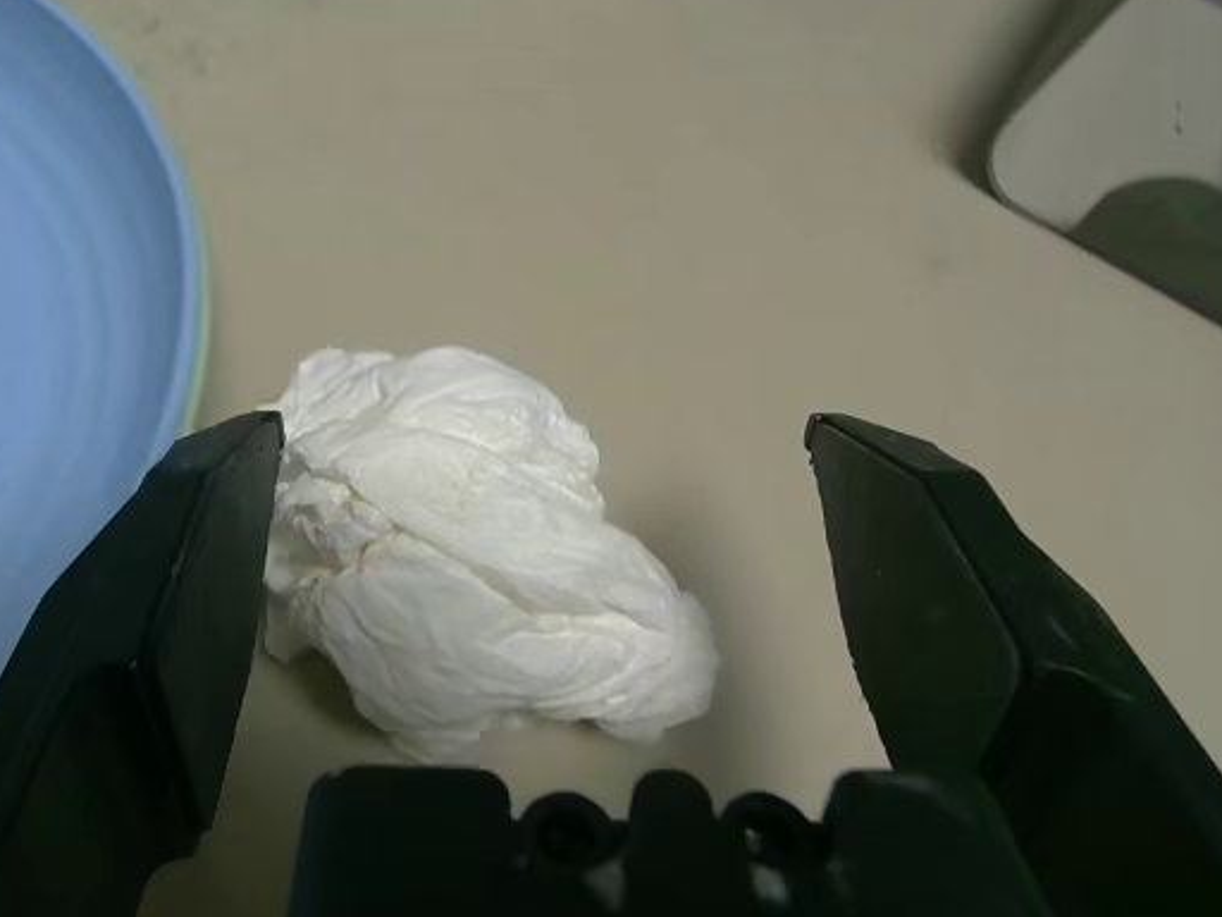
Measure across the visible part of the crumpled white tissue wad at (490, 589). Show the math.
Actual size ≈ 5.2 cm
Edges: (485, 353), (493, 726)
Size in the image = √((493 - 485)² + (726 - 353)²) = 373 px
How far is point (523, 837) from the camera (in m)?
0.060
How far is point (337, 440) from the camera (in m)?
0.123
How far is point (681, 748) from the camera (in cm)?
13.9
